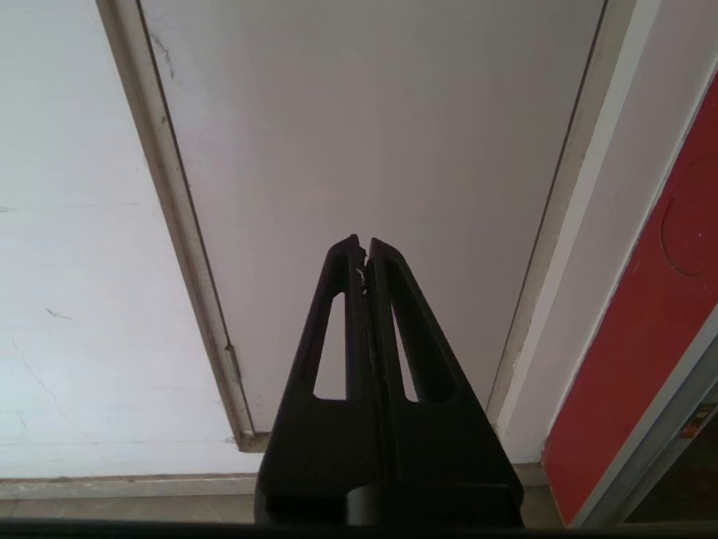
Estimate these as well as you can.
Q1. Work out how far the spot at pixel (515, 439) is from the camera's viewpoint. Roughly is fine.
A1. 49in

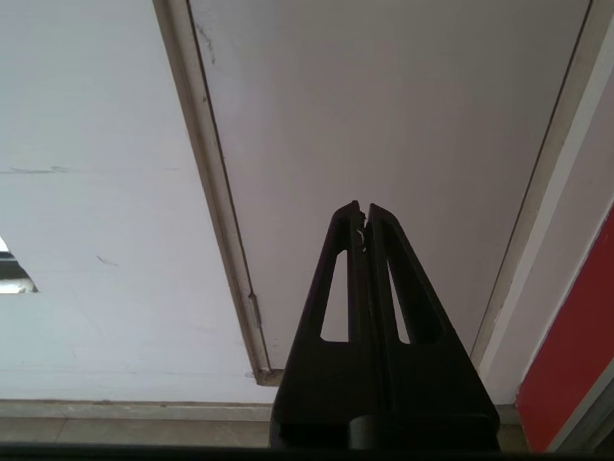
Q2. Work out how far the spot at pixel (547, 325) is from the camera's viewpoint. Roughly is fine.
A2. 38in

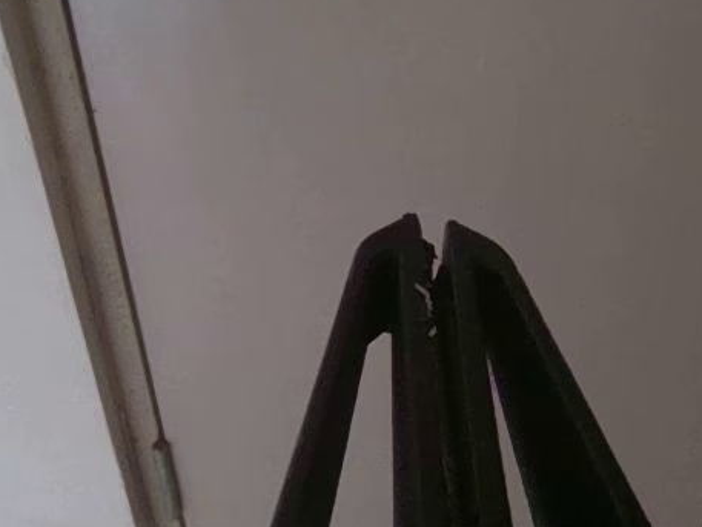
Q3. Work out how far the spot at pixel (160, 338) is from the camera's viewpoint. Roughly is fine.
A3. 36in

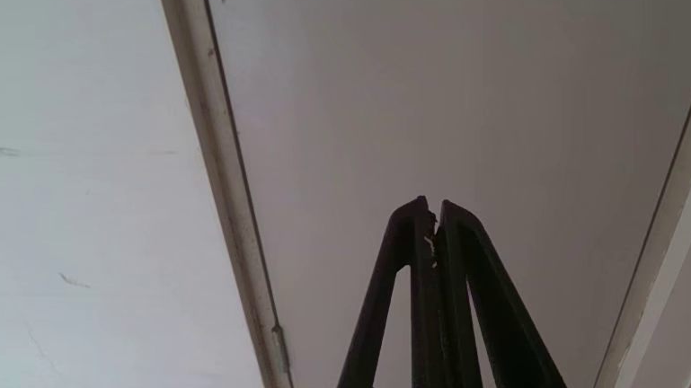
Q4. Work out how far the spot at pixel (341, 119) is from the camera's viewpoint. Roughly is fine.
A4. 29in

